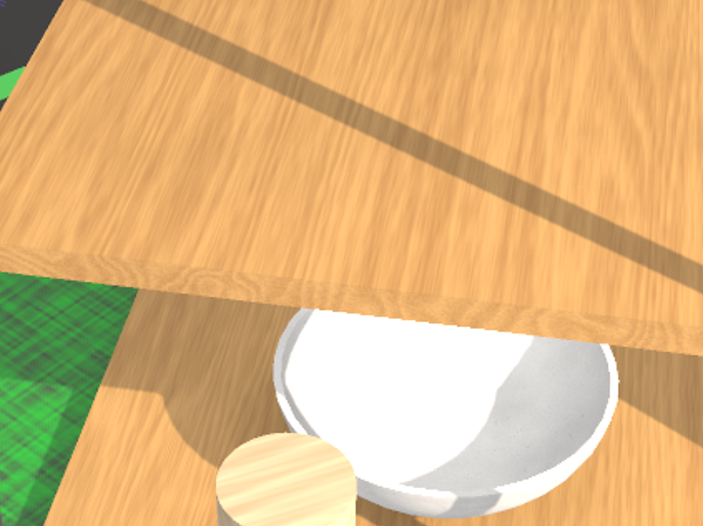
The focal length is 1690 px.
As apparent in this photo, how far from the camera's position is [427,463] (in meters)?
0.659

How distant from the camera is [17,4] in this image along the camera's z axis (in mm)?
783

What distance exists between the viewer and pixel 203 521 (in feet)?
2.100

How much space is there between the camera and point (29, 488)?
2.186 feet

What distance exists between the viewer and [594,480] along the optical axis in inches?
25.95

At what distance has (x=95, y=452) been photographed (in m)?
0.667

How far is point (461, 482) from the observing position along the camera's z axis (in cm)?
65.2

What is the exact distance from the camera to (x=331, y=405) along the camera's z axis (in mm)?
675
